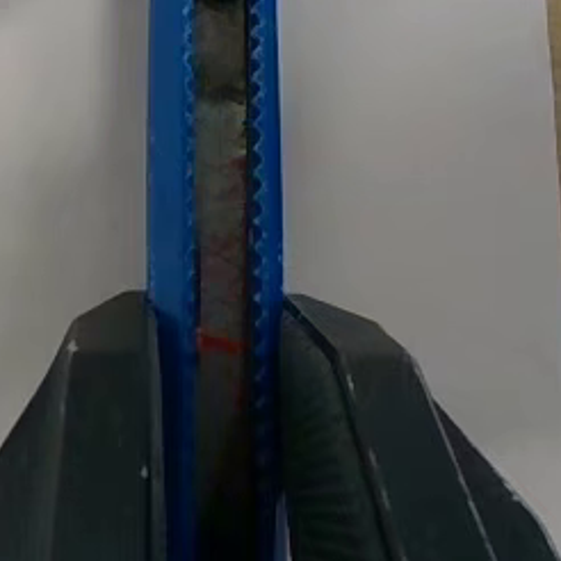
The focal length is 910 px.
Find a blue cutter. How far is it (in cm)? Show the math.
Position in the image: (213, 60)
Edges: (146, 219), (281, 218)
Span in pixels = √((281 − 146)² + (219 − 218)²) = 135 px
Real span ≈ 1.5 cm
Distance = focal length × real span / span in pixels = 910 × 1.5 / 135 = 10.1 cm
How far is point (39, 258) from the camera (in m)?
0.11
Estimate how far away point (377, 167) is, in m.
0.12
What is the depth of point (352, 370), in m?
0.08
